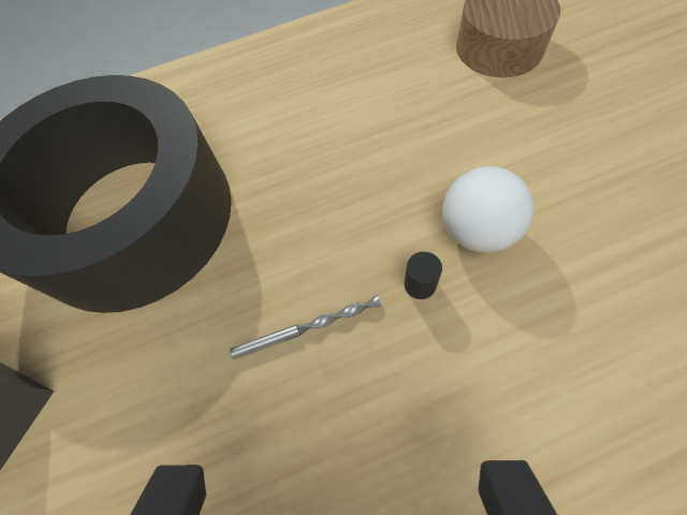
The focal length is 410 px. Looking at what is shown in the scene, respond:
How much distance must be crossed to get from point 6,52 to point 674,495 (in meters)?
2.404

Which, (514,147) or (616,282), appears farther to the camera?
(514,147)

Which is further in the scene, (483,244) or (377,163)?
(377,163)

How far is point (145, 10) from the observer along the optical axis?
1.786 meters

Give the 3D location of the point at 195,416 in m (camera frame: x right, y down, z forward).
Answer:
(-0.066, 0.071, 0.183)

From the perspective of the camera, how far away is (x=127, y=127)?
22.1 cm

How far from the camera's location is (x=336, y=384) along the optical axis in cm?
18.5

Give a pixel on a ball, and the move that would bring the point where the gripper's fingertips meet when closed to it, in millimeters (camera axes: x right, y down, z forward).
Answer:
(487, 209), offset (62, -85, 54)

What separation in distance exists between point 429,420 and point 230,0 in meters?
2.048

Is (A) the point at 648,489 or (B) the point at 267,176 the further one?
(B) the point at 267,176

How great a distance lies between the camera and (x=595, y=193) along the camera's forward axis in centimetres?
21.6

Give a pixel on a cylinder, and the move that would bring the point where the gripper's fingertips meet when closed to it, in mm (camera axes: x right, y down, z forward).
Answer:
[506,34], offset (93, -192, 114)

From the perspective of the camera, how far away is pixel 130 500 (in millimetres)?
171

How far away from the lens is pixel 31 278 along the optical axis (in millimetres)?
168

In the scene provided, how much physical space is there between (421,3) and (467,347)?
245mm

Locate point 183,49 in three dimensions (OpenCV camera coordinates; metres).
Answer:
(-0.644, -0.834, 1.654)

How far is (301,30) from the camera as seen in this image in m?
0.291

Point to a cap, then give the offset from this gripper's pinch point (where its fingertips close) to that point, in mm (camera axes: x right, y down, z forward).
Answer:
(422,275), offset (35, -57, 60)

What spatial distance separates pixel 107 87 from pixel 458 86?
0.198 meters

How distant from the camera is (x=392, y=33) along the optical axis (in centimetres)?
28.2
